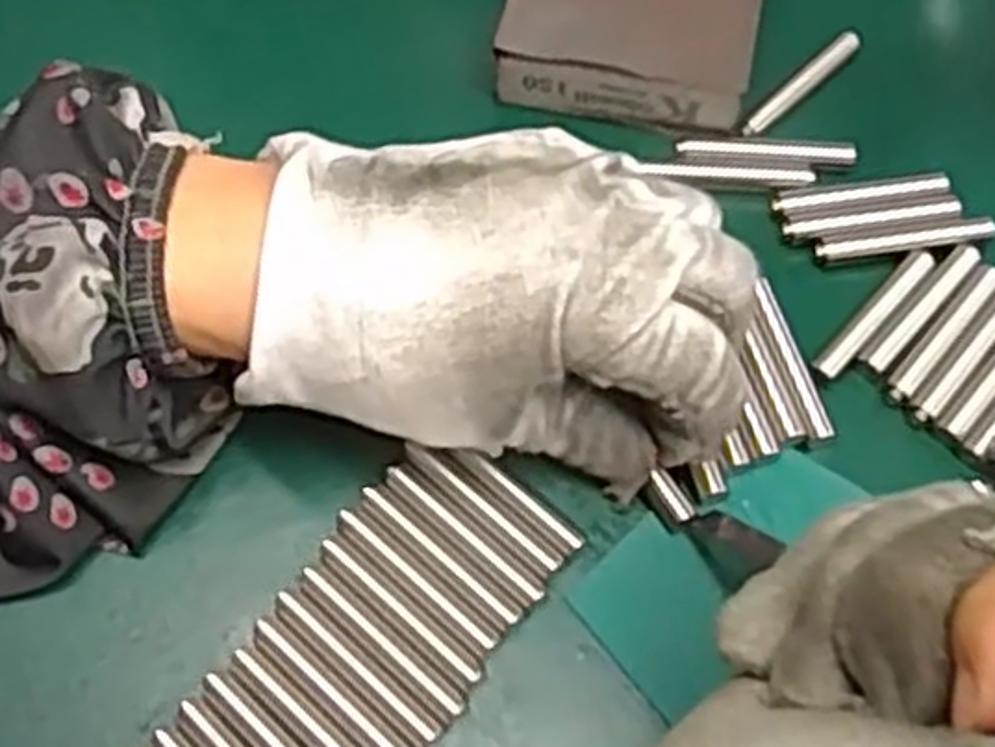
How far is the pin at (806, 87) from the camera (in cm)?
36.3
